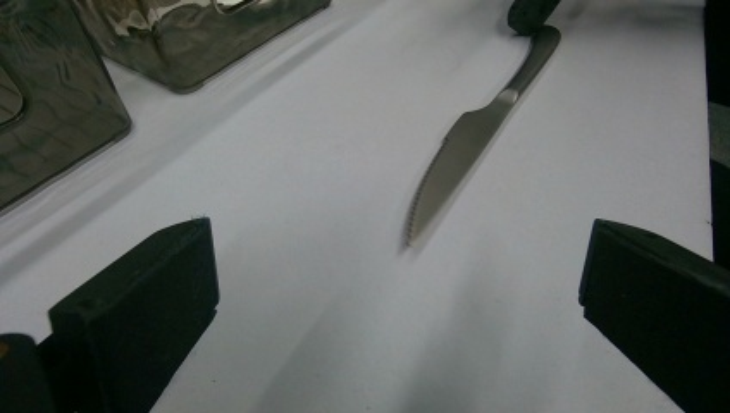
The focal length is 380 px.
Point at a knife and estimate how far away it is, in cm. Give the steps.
Location: (470, 135)
Edges: (459, 120), (488, 141)
Size in pixels = √((488 − 459)² + (141 − 120)²) = 36 px
Real size ≈ 2.0 cm
Depth = focal length × real size ÷ size in pixels = 380 × 2.0 ÷ 36 = 21.1 cm
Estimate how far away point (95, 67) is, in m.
0.158
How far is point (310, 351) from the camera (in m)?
0.127
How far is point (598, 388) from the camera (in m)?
0.127
